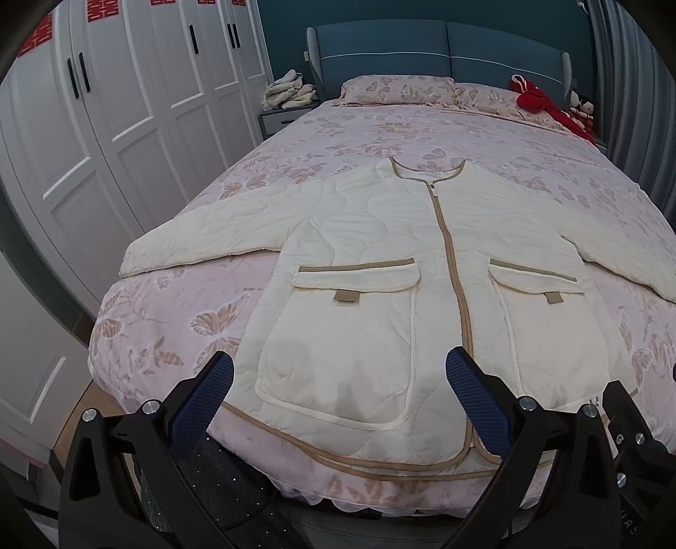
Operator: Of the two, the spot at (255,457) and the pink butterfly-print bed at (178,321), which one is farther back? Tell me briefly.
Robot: The pink butterfly-print bed at (178,321) is further away.
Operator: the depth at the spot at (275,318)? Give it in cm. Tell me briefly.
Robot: I'd say 29.3 centimeters.
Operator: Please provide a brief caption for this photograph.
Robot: Cream quilted jacket spread out in a bedroom
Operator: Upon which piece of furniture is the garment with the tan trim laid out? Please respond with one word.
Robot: Bed
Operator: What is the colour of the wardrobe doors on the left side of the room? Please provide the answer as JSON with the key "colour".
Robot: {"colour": "white"}
